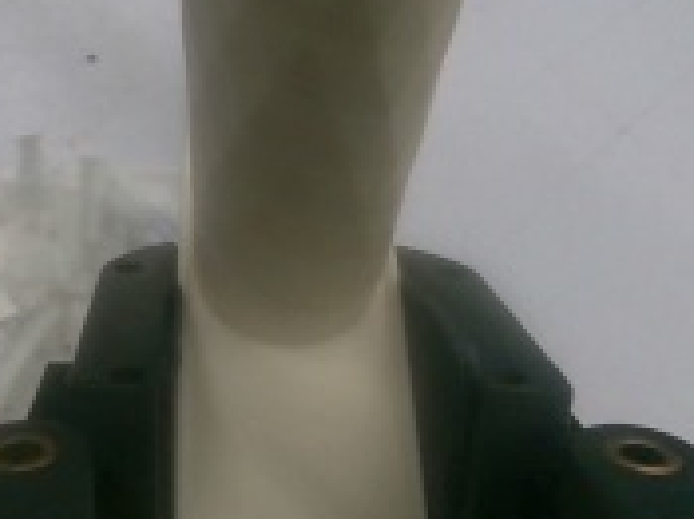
* **point [37, 77] z distance from camera:** 22 cm
* **point [628, 441] depth from viewpoint:** 8 cm
* **distance camera to point [9, 287]:** 18 cm
* **farther one between point [335, 366] and point [109, 144]:** point [109, 144]
* **point [116, 441] distance from viewpoint:** 8 cm
* **point [93, 398] camera distance:** 8 cm
